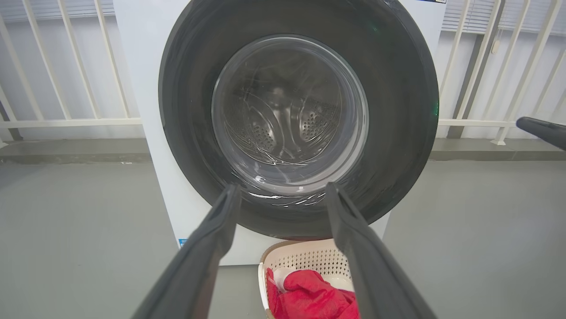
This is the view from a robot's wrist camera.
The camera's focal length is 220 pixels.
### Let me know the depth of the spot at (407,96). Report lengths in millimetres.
Looks like 397 millimetres.

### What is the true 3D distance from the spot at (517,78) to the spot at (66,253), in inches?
They're about 98 inches apart.

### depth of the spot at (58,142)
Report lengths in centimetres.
I'd say 123 centimetres.

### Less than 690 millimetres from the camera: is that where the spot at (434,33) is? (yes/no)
yes

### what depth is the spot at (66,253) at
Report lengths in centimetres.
64 centimetres, roughly.

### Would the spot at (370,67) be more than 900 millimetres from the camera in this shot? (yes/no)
no

